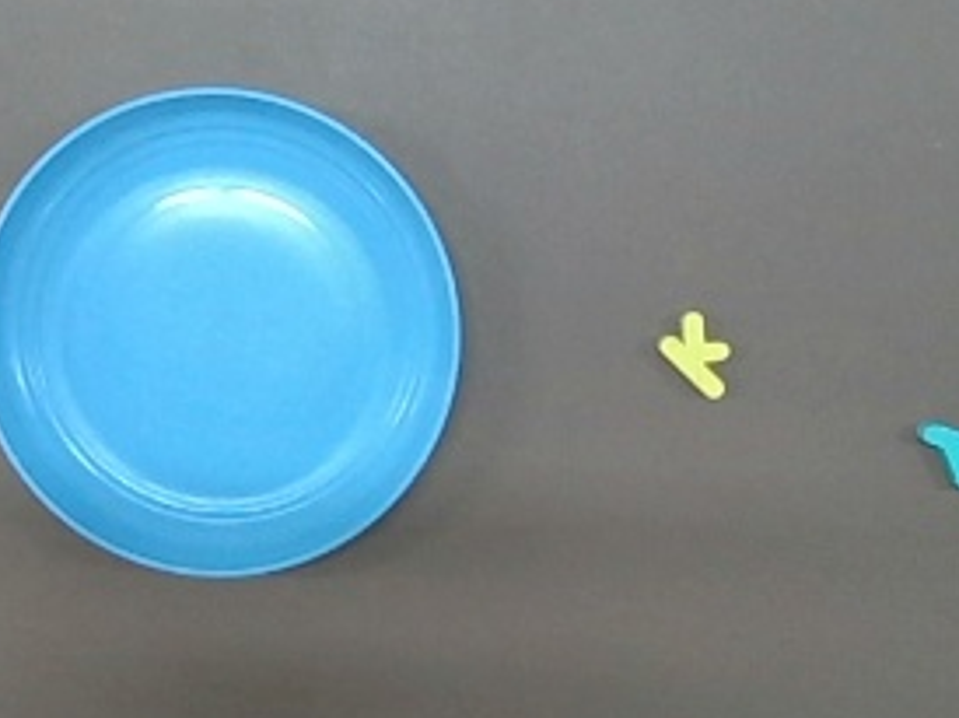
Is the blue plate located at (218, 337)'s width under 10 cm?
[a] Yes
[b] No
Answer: [b]
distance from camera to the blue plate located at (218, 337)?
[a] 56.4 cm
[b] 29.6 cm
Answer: [a]
